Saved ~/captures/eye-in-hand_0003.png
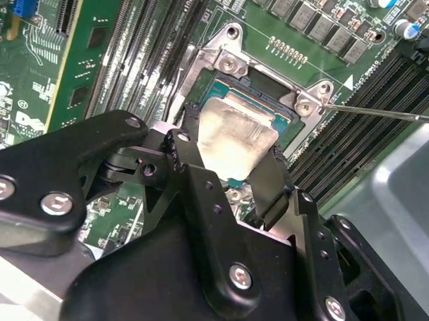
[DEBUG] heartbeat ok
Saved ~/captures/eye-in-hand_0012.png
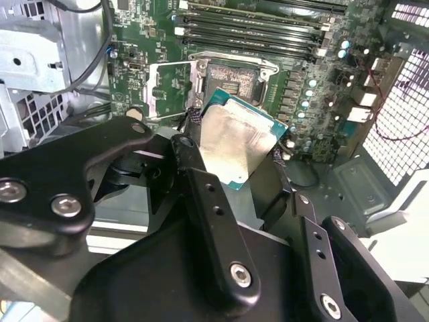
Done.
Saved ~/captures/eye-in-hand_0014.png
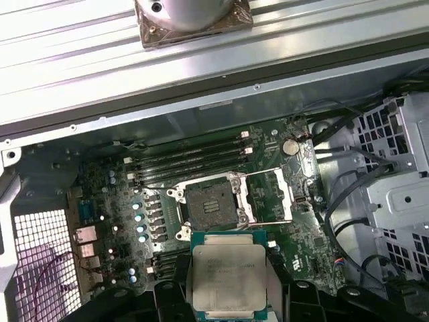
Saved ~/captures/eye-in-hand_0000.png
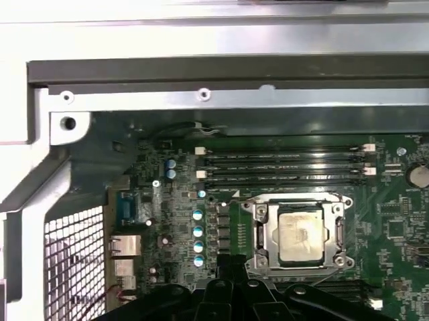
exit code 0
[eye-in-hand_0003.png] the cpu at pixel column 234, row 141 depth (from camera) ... 14.7 centimeters
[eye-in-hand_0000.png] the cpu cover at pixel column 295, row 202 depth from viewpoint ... 23.7 centimeters
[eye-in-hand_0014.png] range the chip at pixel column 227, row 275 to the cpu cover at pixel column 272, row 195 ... 19.4 centimeters
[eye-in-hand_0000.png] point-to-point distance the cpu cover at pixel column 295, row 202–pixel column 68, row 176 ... 18.7 centimeters
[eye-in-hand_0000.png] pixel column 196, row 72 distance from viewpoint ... 9.5 centimeters
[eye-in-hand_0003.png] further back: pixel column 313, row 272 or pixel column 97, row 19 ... pixel column 97, row 19
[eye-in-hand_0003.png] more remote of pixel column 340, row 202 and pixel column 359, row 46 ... pixel column 340, row 202
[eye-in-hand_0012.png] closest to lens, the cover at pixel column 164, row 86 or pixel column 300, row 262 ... pixel column 300, row 262
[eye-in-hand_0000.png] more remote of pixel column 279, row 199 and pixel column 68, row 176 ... pixel column 279, row 199
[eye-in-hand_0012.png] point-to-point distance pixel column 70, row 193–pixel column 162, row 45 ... 26.2 centimeters
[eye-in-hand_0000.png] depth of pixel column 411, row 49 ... 27.5 centimeters
